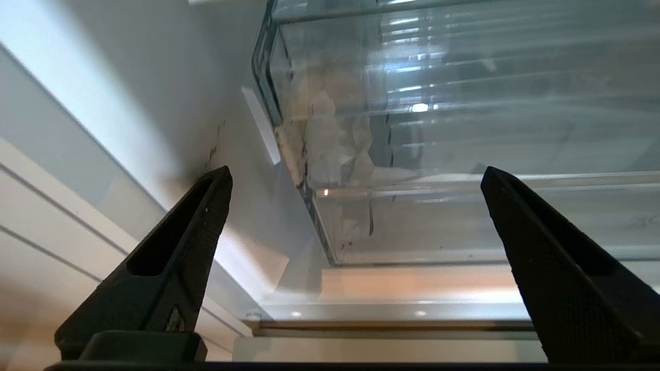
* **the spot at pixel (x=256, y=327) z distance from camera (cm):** 23.7
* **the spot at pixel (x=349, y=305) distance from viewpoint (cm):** 21.2
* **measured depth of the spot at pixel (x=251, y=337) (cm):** 23.4
